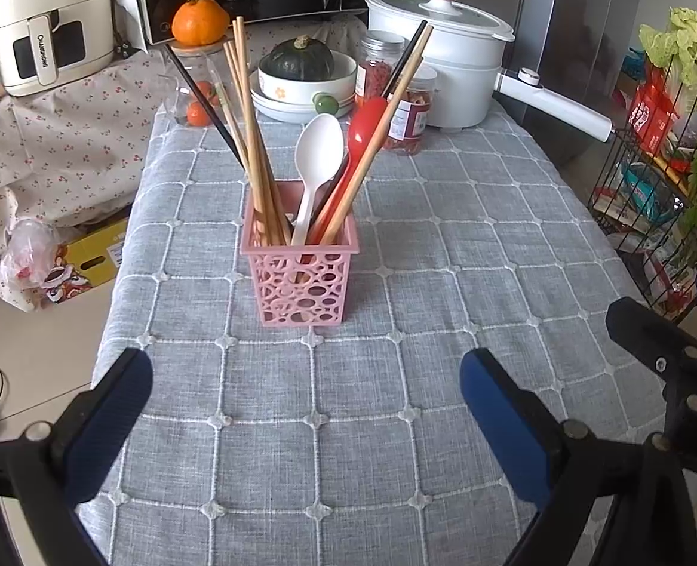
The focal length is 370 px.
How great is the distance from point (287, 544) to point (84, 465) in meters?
0.196

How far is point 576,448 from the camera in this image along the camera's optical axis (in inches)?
2.60

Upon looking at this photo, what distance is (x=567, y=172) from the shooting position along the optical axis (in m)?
1.040

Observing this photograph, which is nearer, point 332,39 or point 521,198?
point 521,198

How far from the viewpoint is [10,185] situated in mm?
421

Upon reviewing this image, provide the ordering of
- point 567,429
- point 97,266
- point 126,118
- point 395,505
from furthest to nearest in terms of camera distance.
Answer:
point 97,266, point 126,118, point 395,505, point 567,429

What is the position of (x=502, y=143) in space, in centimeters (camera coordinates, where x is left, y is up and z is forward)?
(-25.3, 21.5, 52.3)

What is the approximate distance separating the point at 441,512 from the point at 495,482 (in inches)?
1.89

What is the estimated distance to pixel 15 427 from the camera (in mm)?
438

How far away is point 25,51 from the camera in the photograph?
0.317 metres

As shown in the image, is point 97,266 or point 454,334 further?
point 97,266

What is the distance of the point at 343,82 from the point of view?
1.477ft

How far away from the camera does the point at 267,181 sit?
0.251 meters

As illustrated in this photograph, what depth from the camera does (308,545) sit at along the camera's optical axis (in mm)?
201

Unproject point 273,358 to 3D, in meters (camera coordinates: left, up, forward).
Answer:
(0.060, -0.062, 0.289)

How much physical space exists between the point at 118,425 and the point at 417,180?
428 mm

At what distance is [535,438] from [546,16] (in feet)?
2.415

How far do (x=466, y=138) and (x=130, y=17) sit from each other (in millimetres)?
599

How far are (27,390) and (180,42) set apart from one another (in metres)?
0.691

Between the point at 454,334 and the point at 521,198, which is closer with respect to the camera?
the point at 454,334

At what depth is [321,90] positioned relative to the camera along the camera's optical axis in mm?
444

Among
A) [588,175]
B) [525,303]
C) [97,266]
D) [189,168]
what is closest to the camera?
[525,303]

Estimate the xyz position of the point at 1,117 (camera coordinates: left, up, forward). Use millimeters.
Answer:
(566, 261, 351)
